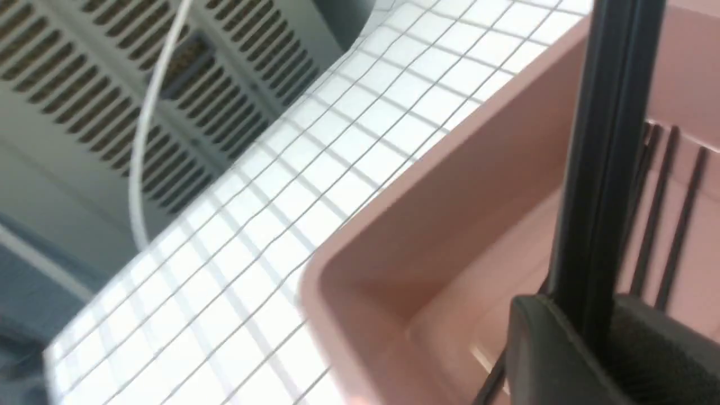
- What distance is the point at (28,81) from the camera at? Roughly is fine.
- Roughly 56 cm.
- Which of the two, the point at (356,105) or the point at (545,214), is further from the camera?
- My answer is the point at (356,105).
- What is the distance between the camera and the point at (625,311)? Roughly is fine.
- Depth: 10 cm.
- Is the separation between the point at (141,21) and the camera under 30 cm? Reply YES or NO.
- NO
- At what distance from the camera does the point at (176,126) appear? Roughly is fine.
- 68 cm.
